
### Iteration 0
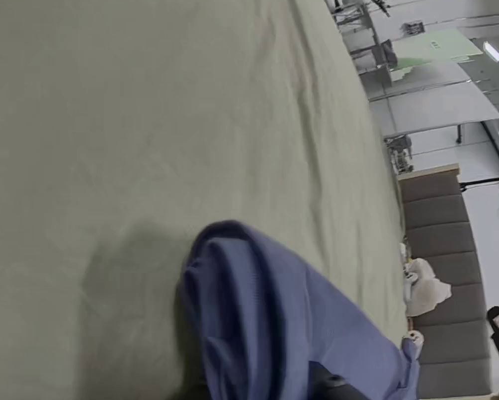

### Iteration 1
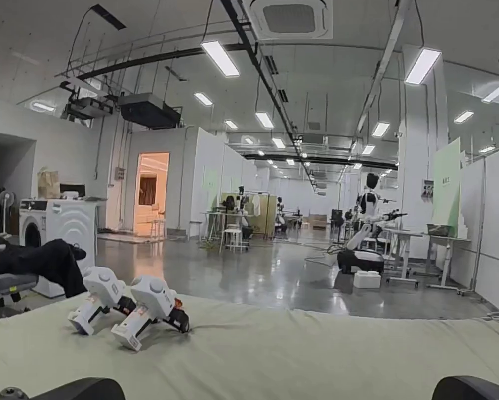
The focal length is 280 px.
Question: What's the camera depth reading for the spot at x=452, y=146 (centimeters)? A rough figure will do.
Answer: Around 330 cm

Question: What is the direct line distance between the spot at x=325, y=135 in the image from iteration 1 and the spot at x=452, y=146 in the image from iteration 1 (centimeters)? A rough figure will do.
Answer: Around 470 cm

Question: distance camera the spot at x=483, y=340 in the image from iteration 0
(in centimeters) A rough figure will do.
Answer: Around 76 cm

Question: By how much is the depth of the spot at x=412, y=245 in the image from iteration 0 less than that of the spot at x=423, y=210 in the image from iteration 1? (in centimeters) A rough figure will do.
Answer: 391 cm

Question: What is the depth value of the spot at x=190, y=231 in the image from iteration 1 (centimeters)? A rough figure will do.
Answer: Around 700 cm

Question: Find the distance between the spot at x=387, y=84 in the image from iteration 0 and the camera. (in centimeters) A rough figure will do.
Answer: Around 348 cm

